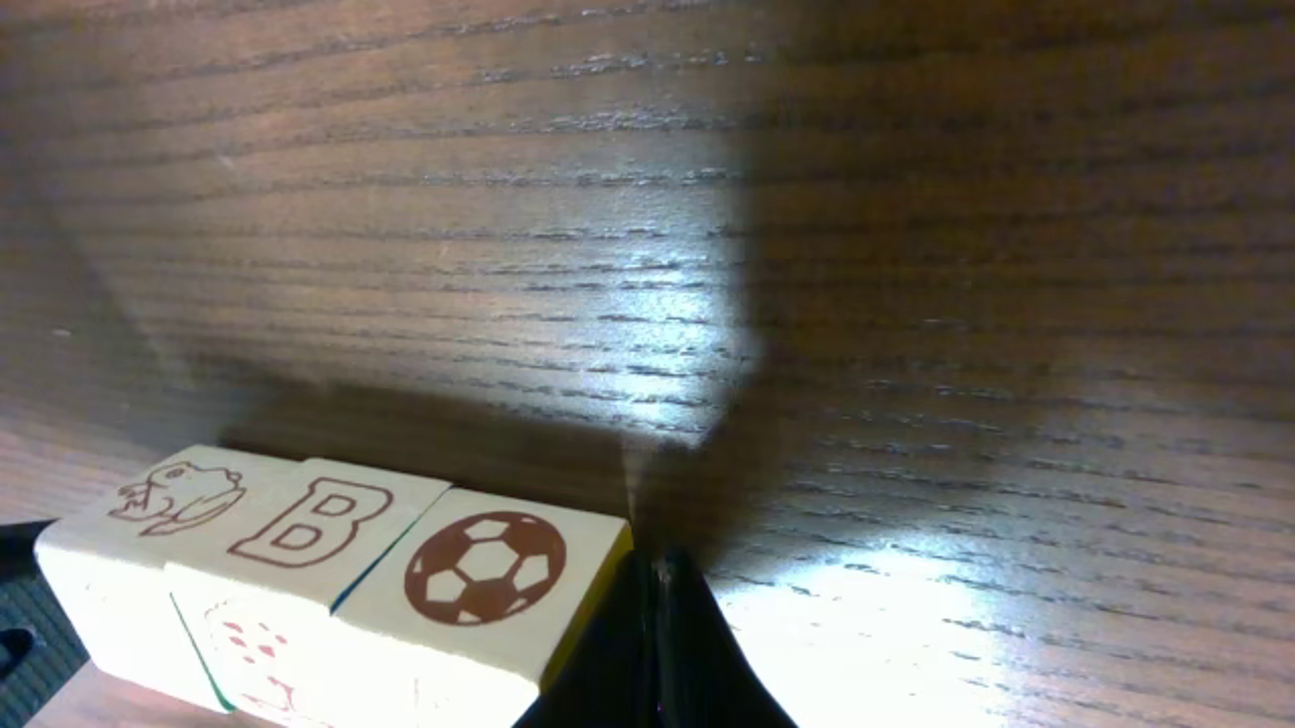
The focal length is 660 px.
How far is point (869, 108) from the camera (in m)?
0.061
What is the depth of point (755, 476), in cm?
8.4
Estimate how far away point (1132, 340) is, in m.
0.062
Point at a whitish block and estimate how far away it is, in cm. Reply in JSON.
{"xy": [106, 547], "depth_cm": 9.8}
